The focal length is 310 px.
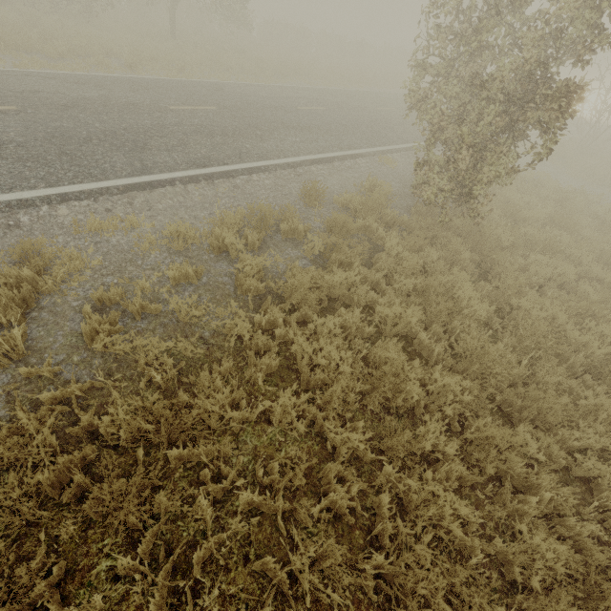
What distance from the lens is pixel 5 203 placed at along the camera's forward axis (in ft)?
15.7

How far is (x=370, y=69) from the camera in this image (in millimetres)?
24719

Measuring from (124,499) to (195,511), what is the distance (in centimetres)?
62

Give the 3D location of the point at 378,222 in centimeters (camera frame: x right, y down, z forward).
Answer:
(164, -186, 688)

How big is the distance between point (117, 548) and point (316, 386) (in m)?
2.41

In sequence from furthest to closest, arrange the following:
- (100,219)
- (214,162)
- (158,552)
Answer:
(214,162) > (100,219) > (158,552)

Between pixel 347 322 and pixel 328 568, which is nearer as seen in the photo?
pixel 328 568

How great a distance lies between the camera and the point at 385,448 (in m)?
3.52

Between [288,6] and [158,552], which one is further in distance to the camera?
[288,6]

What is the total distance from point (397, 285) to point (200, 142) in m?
6.16

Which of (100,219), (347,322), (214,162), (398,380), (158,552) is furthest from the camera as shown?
(214,162)

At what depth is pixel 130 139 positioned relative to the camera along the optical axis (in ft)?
22.8

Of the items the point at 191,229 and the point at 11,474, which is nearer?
the point at 11,474

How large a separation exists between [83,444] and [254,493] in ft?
5.77

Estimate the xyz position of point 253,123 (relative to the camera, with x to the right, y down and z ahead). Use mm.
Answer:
(-1602, -5600, 9406)

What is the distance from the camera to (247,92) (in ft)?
39.3

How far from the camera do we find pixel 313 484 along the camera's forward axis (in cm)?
319

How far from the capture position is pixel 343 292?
16.8ft

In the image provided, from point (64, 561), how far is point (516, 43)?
412 inches

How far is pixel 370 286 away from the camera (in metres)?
5.56

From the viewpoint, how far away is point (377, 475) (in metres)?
3.37

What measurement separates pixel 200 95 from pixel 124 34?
30.6 feet

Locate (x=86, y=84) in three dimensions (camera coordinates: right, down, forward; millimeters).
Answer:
(-6393, -6449, 8914)
